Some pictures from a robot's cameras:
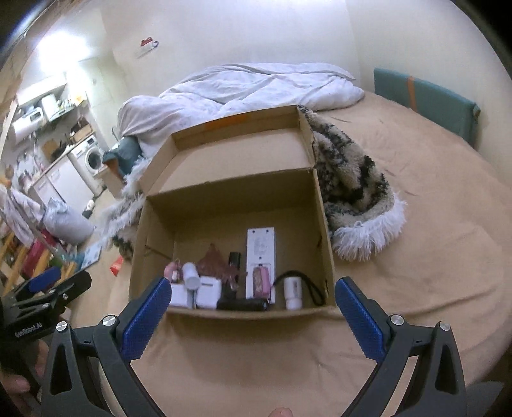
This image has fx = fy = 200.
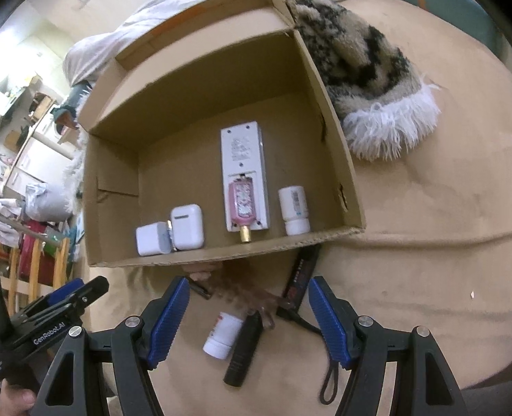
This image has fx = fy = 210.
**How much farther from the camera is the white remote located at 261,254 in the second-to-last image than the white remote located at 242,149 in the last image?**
76 millimetres.

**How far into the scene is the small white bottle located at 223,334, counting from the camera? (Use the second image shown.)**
173 millimetres.

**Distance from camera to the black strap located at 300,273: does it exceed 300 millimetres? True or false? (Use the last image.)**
False.

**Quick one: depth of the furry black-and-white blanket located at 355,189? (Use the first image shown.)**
311 millimetres.

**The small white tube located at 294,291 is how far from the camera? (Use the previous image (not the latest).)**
260 millimetres.

